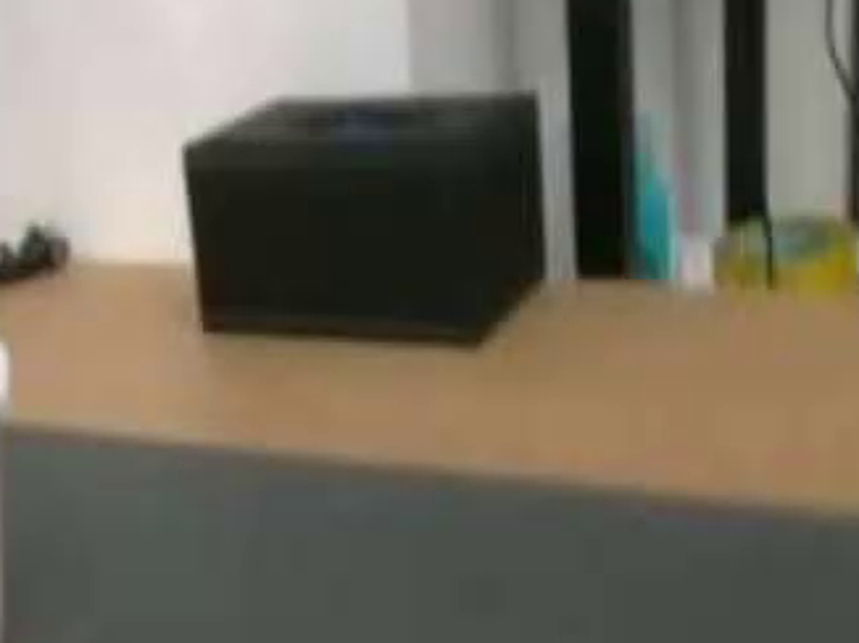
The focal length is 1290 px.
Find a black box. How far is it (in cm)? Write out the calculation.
Location: (343, 214)
Edges: (194, 225), (542, 217)
Size in the image = sqrt((542 - 194)^2 + (225 - 217)^2) = 348 px
Actual size: about 22.6 cm
Distance from the camera = focal length * actual size / size in the image = 1290 * 22.6 / 348 = 83.8 cm
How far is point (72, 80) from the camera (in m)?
1.018
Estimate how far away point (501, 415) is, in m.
0.694
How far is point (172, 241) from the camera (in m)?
1.019
